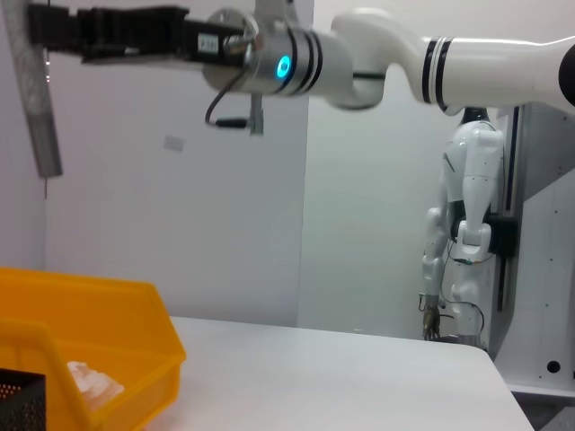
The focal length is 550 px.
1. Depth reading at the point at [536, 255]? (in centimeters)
200.2 cm
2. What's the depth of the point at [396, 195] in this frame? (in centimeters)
253.9 cm
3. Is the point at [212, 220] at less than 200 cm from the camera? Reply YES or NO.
YES
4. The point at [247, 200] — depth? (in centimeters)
82.6 cm
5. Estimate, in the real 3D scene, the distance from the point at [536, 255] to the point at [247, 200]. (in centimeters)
153.7 cm
